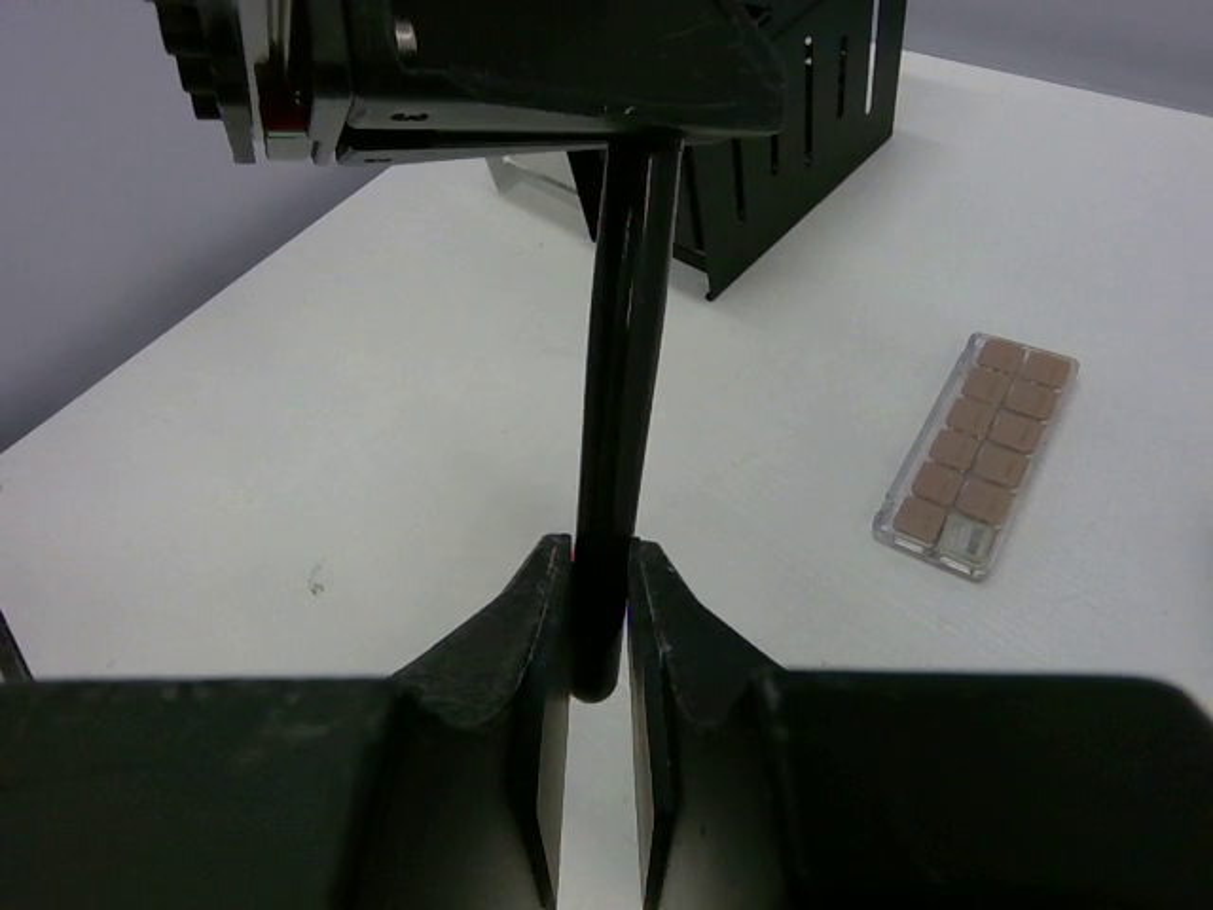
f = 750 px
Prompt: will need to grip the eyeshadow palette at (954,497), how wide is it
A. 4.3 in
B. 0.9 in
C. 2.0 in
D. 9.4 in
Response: C

